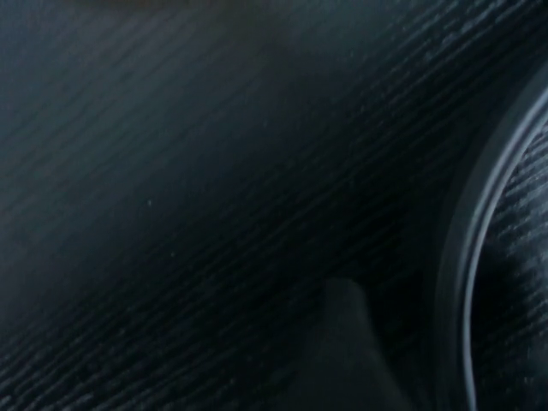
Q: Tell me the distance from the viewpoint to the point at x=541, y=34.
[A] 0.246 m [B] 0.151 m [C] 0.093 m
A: [C] 0.093 m
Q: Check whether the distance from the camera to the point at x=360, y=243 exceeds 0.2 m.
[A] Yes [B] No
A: [B] No
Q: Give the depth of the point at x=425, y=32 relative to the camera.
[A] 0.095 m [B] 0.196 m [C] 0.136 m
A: [A] 0.095 m
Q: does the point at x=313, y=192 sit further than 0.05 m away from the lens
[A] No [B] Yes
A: [B] Yes
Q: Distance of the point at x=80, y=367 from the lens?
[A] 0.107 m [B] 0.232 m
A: [A] 0.107 m
